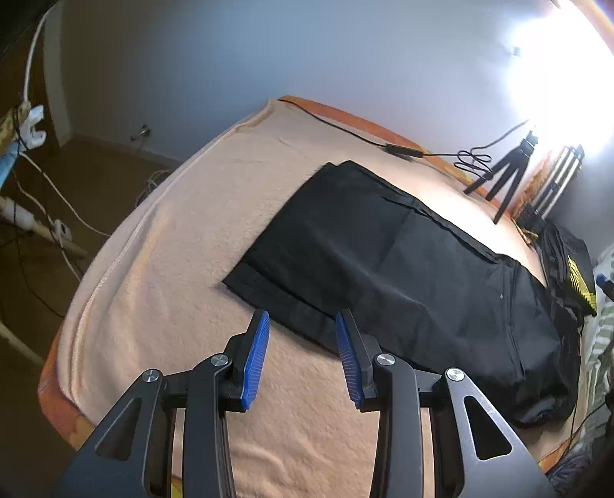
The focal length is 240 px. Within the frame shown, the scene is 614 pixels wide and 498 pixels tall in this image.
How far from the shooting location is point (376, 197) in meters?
0.24

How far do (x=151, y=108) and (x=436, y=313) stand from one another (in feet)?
2.42

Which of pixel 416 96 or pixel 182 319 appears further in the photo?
pixel 416 96

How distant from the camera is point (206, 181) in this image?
0.676 ft

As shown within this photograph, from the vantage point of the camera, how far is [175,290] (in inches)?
5.79

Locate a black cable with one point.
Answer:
[403, 150]

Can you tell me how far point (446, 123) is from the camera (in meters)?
0.34

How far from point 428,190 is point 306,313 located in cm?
26.1

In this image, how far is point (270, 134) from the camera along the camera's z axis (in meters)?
0.28

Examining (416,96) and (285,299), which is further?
(416,96)

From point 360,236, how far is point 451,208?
0.615 ft

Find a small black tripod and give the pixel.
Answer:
(506,176)

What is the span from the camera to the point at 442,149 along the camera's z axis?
38.7cm

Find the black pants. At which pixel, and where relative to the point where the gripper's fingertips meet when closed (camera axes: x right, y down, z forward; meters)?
(384, 260), offset (0.071, -0.028, 0.068)

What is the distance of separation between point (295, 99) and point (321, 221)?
0.30 metres

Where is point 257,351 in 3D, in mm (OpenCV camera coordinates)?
(-18, 39, 86)

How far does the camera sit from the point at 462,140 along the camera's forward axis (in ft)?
1.16

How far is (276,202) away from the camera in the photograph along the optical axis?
211 mm

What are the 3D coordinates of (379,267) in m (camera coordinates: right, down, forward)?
(0.065, 0.012, 0.193)

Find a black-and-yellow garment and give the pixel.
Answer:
(576, 276)

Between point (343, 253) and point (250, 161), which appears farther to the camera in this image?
point (250, 161)

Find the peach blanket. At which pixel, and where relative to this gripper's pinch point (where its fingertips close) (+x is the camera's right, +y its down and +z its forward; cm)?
[164, 268], offset (-10.2, -2.3, 2.2)
